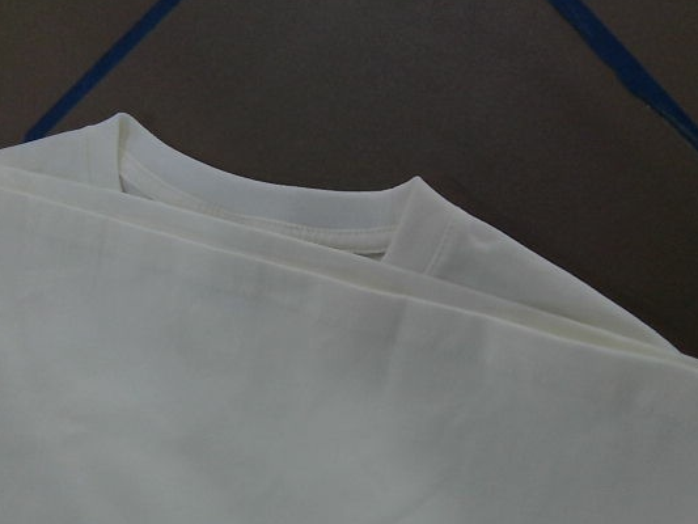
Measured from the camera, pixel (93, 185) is 31 cm away.
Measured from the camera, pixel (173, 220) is 29 cm away.
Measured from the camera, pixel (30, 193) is 31 cm away.
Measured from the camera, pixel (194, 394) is 28 cm away.
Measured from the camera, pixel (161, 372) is 29 cm away.
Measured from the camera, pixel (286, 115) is 29 cm away.
